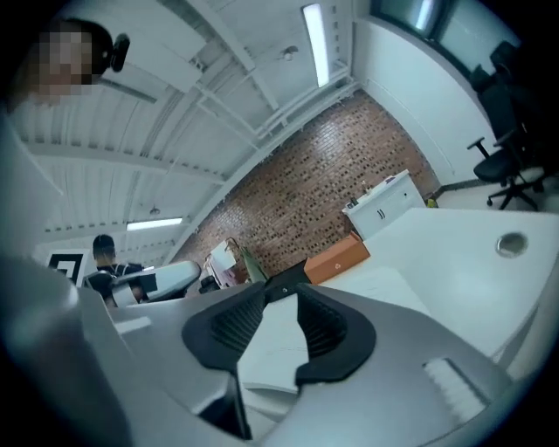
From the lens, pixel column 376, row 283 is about 240 mm away.
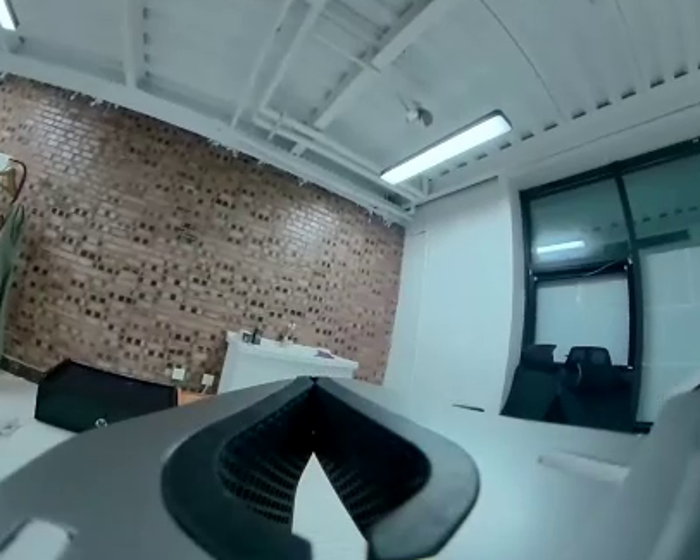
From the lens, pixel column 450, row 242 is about 2659 mm away.
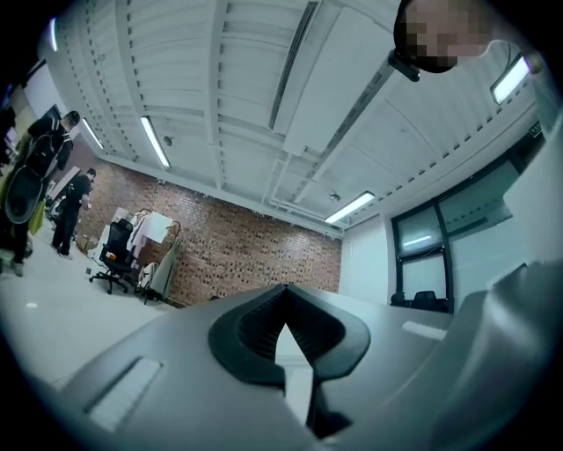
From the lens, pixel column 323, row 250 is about 3125 mm away.
